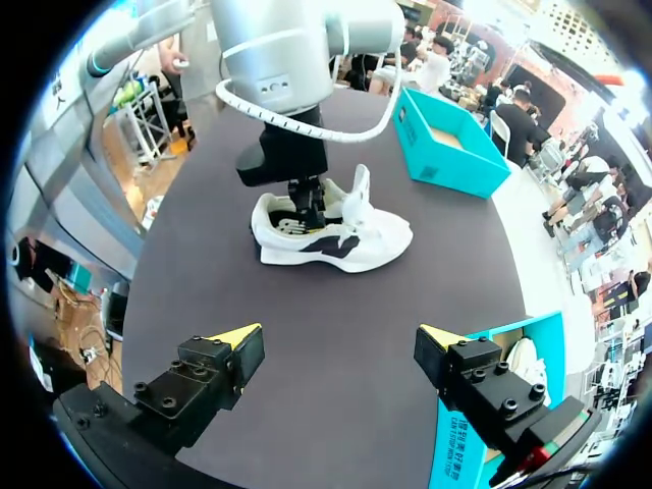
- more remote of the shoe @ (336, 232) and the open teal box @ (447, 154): The open teal box
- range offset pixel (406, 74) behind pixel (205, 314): 132 cm
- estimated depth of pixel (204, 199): 41 cm
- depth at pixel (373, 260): 37 cm
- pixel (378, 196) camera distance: 49 cm
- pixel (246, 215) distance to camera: 41 cm
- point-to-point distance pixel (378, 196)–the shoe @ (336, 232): 22 cm
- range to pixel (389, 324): 36 cm
